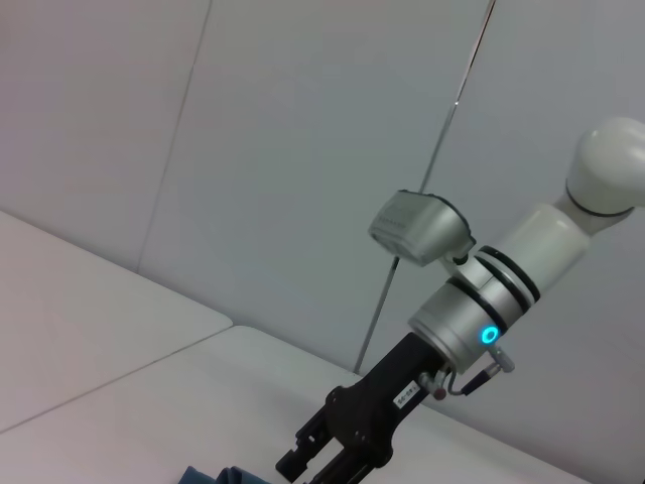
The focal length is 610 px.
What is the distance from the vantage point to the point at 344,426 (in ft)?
1.530

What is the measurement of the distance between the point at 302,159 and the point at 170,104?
0.747ft

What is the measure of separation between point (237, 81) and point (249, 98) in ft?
0.103

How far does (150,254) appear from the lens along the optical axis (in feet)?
3.171

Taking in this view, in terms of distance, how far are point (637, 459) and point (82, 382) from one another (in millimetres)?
663

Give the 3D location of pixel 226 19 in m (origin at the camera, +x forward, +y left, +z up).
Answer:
(0.888, 0.128, 0.326)

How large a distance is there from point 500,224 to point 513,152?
0.092 m

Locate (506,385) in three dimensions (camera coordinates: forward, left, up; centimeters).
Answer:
(80.9, -25.0, -18.3)

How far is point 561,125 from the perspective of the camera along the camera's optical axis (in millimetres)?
757

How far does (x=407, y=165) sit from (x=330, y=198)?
0.117 metres

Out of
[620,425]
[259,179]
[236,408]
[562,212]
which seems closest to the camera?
[562,212]

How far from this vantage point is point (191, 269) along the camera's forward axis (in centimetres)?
94.5

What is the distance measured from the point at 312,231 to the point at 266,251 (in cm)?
7.9

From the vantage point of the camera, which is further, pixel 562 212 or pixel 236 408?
pixel 236 408

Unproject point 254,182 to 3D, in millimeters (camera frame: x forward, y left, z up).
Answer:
(897, 89, 94)

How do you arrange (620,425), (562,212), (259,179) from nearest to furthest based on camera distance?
(562,212) < (620,425) < (259,179)

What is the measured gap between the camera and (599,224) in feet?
1.628

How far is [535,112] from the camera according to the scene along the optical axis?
0.765 m

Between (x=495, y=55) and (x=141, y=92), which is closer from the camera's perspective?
(x=495, y=55)

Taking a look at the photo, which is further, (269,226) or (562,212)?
(269,226)

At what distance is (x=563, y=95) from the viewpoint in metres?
0.753

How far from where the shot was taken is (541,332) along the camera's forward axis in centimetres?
78.8

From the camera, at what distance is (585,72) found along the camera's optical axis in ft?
2.438
